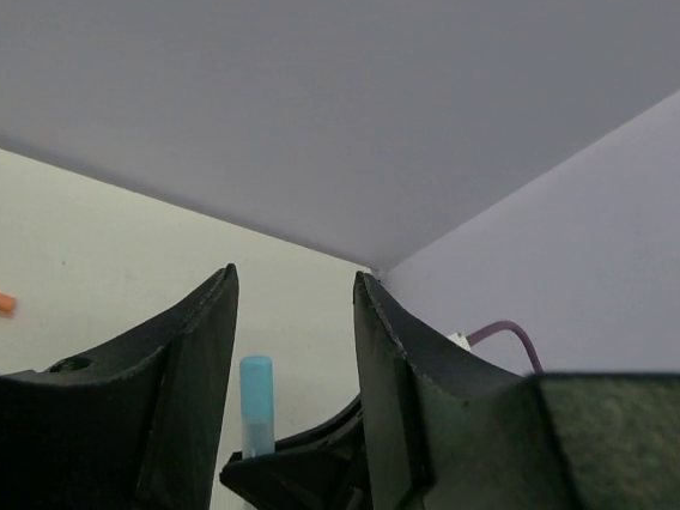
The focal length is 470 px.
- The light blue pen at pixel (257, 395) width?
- The light blue pen at pixel (257, 395): about 2.3cm.
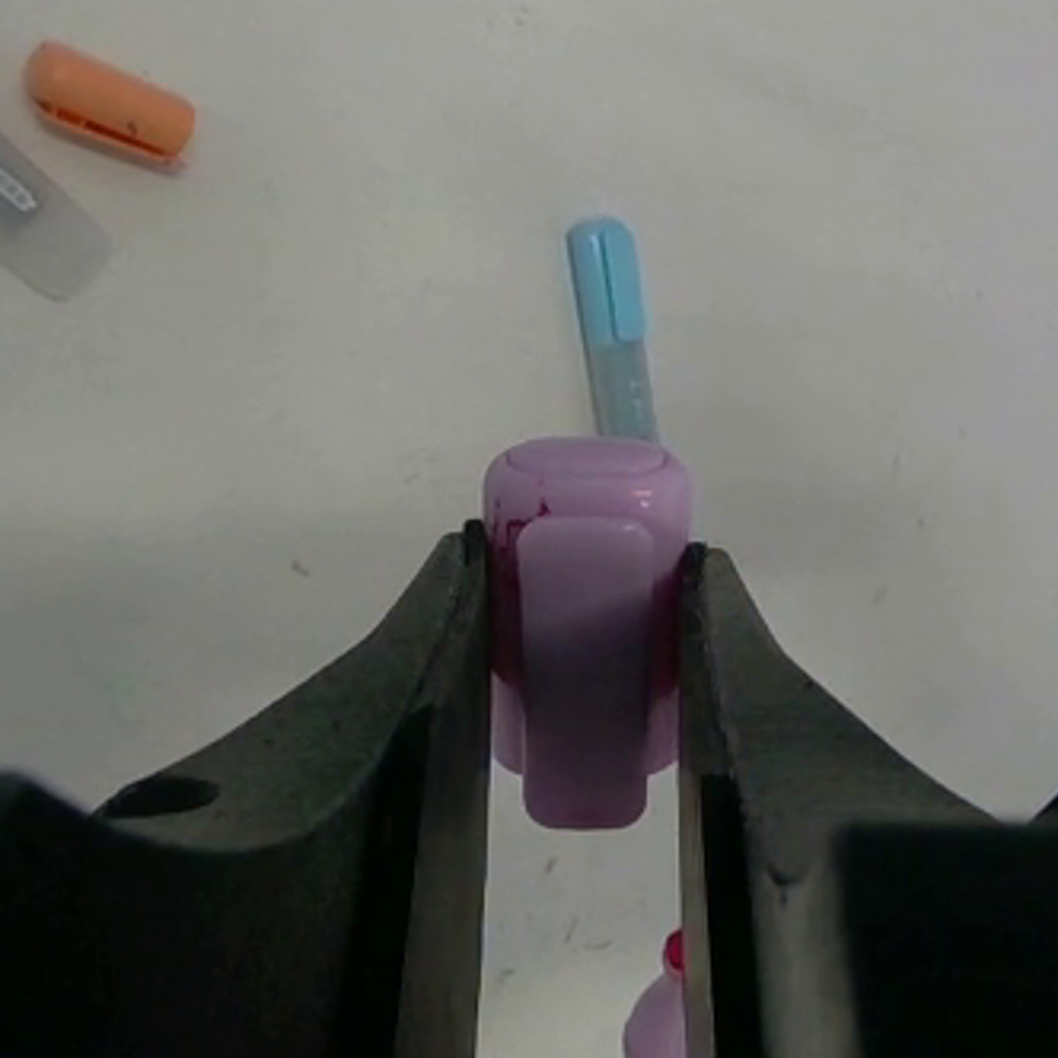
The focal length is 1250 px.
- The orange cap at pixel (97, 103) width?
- The orange cap at pixel (97, 103): about 2.1cm.
